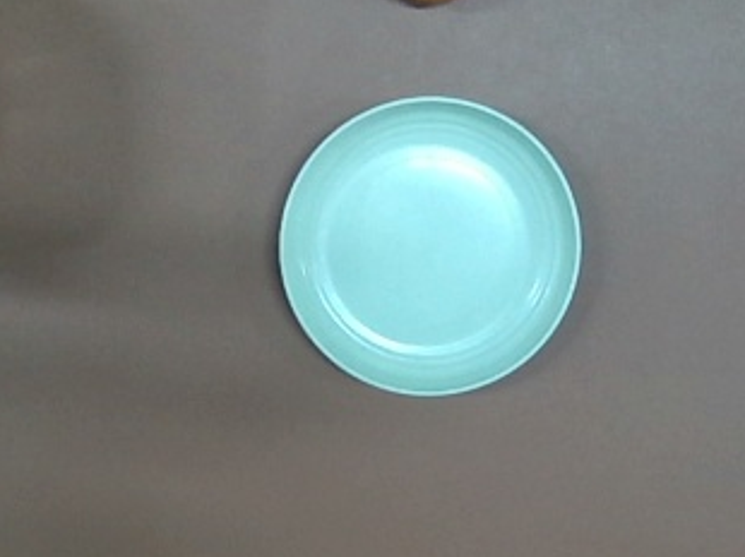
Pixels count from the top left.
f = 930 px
width across the pale green plate @ <433, 217>:
196 mm
the pale green plate @ <433, 217> range from camera:
621 mm
